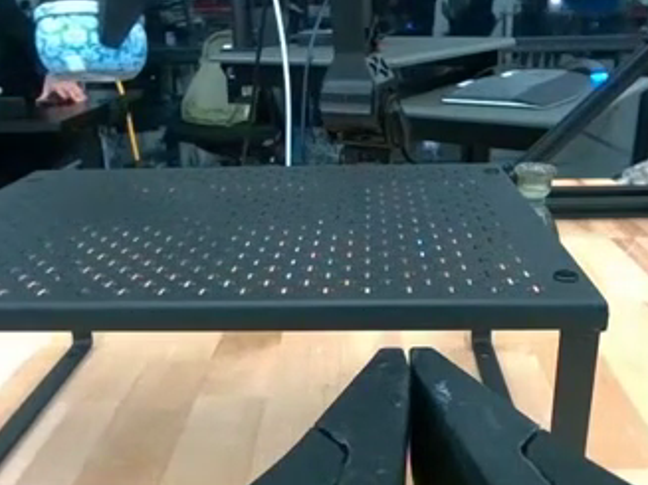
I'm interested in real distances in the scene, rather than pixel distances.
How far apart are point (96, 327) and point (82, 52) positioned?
0.197 metres

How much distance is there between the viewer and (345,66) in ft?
2.185

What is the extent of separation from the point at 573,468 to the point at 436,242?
24.2 centimetres

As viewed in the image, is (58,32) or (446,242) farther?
(58,32)

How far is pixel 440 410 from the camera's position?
0.080 m

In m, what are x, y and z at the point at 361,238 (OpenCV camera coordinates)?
(0.018, -0.002, 0.312)

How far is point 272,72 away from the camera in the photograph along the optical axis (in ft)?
4.587

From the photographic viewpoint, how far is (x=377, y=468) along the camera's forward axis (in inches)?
2.52

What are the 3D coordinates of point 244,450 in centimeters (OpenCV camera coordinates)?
(-4.8, 12.5, 38.3)

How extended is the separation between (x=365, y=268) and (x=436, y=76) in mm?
1224

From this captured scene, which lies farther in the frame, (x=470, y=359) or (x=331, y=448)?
(x=470, y=359)

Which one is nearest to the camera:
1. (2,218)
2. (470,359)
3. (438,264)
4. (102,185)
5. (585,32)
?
(438,264)

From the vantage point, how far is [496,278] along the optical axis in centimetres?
26.3

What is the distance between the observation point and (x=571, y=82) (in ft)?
4.424

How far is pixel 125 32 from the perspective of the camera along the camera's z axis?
37.7 centimetres

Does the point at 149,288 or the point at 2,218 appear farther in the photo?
the point at 2,218

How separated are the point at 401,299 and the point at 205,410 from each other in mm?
225

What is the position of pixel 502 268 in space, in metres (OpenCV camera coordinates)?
(0.076, 0.011, 0.272)

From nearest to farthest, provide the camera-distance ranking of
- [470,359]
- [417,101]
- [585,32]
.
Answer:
[470,359]
[417,101]
[585,32]

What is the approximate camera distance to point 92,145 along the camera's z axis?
2374mm

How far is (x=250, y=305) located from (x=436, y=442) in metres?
0.174

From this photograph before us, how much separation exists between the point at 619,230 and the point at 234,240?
56.0 centimetres

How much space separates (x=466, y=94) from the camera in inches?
49.99
